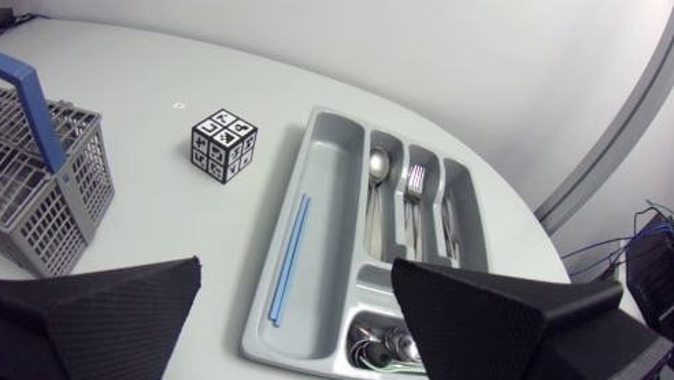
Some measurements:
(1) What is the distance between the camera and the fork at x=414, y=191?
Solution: 48.4 cm.
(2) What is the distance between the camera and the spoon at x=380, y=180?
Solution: 46.9 cm.
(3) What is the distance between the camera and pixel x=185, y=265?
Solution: 8.5 cm.
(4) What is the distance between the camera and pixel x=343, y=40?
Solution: 62.8 cm.
